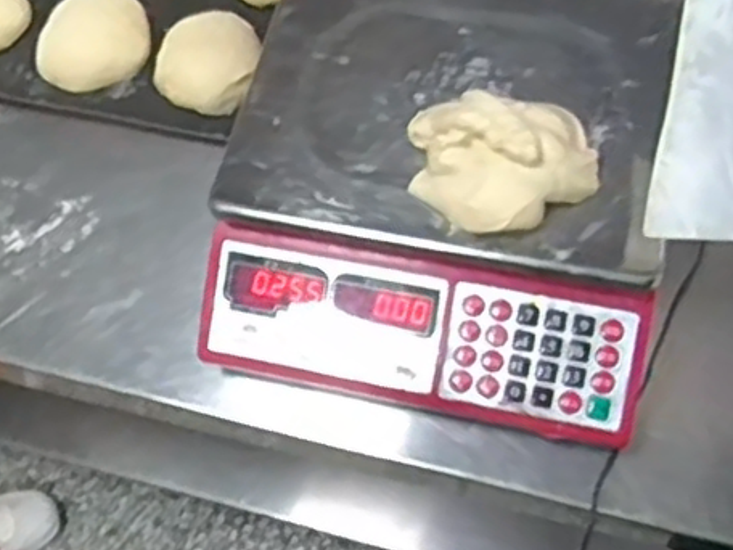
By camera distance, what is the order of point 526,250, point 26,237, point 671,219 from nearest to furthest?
point 671,219
point 526,250
point 26,237

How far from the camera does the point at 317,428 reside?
67.7cm

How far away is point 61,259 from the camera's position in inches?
29.35

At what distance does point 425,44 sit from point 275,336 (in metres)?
0.23

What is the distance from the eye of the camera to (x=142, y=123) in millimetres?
781

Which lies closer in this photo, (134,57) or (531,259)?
(531,259)

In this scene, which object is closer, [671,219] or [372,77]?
[671,219]

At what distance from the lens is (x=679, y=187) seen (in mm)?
526

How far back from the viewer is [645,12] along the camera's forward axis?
0.66 m

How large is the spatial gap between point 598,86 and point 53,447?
0.94 metres

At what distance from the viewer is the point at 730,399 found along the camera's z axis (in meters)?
0.64

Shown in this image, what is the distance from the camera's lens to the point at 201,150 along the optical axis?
0.76 metres

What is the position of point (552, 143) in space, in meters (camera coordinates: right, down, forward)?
(0.115, -0.081, 0.580)

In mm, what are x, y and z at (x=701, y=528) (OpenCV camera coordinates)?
(219, 165, 616)

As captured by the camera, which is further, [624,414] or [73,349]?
[73,349]

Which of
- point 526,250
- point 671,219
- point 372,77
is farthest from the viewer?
point 372,77

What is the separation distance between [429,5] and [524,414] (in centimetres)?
29.2

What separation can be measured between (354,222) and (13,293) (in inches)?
11.62

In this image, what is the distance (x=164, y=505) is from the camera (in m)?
1.44

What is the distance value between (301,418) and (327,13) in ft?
0.96

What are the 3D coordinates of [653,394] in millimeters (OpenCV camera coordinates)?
(195, 81, 641)

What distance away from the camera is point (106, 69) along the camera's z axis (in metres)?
0.80

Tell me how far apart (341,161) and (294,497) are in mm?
736
